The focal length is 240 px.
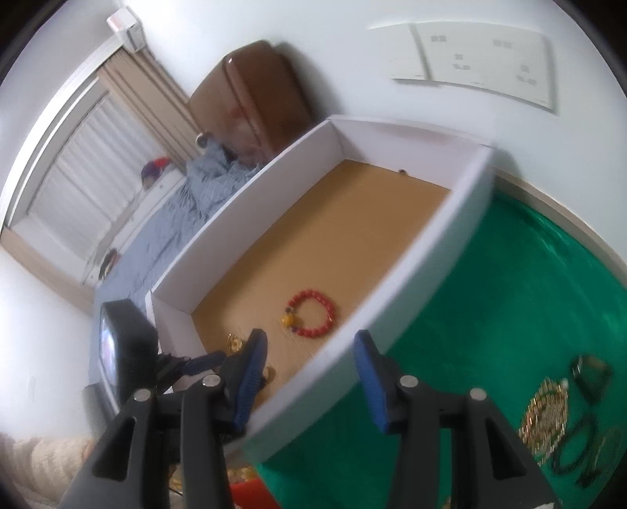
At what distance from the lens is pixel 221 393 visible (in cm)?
7.5

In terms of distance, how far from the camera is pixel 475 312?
0.216m

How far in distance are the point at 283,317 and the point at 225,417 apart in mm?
248

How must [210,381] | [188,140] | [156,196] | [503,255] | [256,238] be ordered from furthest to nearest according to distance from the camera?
[156,196] → [188,140] → [256,238] → [503,255] → [210,381]

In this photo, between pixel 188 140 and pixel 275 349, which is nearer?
pixel 275 349

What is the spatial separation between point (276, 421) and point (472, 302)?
0.767ft

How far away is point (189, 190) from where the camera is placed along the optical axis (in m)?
1.578

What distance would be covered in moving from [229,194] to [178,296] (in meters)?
0.688

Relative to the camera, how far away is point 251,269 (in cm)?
40.2

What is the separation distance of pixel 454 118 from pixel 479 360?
310 mm

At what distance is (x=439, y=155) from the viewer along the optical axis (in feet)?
0.879

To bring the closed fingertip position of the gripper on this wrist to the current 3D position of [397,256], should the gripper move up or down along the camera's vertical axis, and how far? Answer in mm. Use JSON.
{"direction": "up", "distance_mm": 54}

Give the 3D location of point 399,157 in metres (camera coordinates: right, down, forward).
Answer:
(0.144, -0.182, 0.337)

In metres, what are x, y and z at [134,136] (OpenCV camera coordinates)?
(-2.485, -1.894, 2.309)

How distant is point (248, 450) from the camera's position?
173 millimetres

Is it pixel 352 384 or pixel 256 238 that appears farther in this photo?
pixel 256 238

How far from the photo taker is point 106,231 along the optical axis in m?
2.704

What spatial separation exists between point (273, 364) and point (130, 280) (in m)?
1.625

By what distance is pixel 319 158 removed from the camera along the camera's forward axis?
1.405 ft

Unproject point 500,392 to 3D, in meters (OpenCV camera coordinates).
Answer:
(0.190, 0.122, 0.160)

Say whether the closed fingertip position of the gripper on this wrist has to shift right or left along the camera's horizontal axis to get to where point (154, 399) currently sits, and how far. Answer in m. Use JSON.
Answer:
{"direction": "left", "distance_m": 0.059}

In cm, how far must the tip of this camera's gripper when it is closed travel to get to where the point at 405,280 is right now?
9.1

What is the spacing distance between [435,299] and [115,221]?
4031 mm

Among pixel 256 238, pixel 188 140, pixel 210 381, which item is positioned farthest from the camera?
pixel 188 140

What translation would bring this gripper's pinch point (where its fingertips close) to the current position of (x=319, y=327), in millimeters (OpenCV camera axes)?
(10, 34, 159)

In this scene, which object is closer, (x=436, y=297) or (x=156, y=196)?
(x=436, y=297)

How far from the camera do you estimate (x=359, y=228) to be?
0.347 metres
